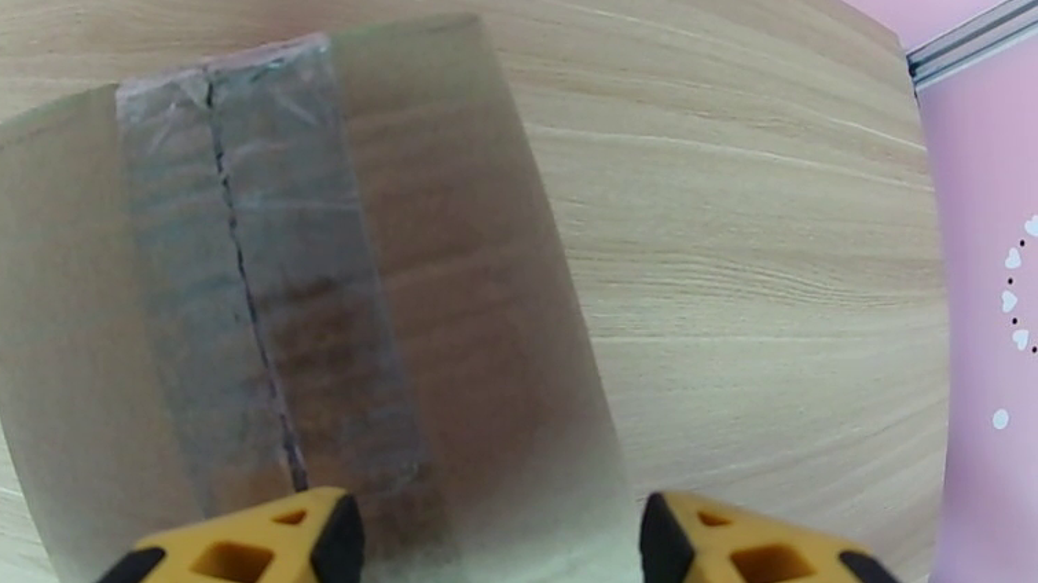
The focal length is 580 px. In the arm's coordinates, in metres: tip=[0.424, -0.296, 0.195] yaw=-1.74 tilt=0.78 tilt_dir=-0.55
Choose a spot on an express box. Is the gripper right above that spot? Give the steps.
Express box: pixel (281, 300)
Where the gripper would land: (475, 494)
Offset right in the picture ~ -0.039 m
Offset up in the picture ~ 0.038 m
Picture right, in the arm's axes = (cos(yaw), sin(yaw)) = (cos(-1.74), sin(-1.74)) = (-0.168, -0.986)
Picture up, in the arm's axes = (-sin(yaw), cos(yaw)) = (0.986, -0.168)
Move = offset right * picture right + offset up * picture up = -0.039 * (-0.168, -0.986) + 0.038 * (0.986, -0.168) = (0.044, 0.032) m
Target = tip + move = (0.424, -0.296) + (0.044, 0.032) = (0.468, -0.264) m
Length of the move = sqrt(0.044**2 + 0.032**2) = 0.054 m
Lined up (within 0.02 m)? 0.054 >= 0.02, so no
